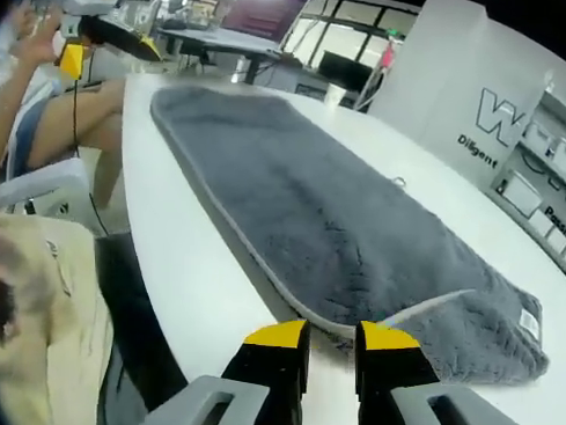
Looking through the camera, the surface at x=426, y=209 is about 35.0 cm away.
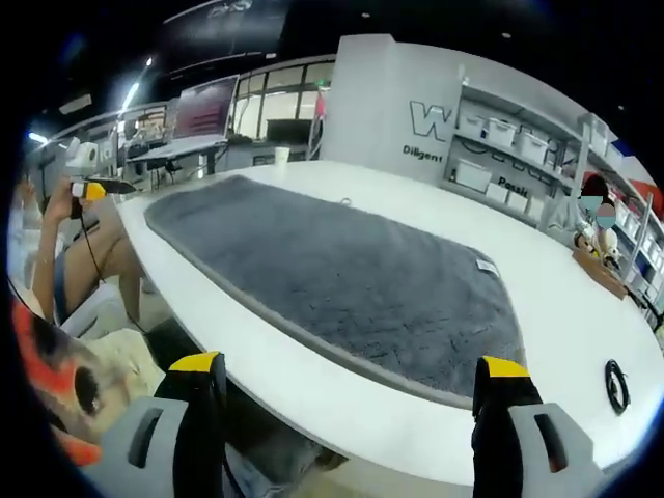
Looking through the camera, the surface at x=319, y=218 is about 38.7 cm away.
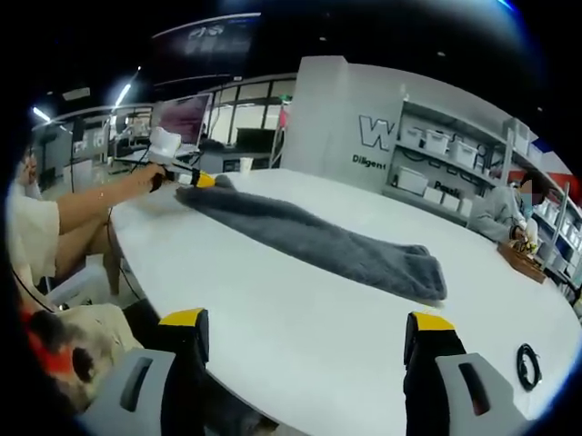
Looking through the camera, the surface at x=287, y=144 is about 287.2 cm away.
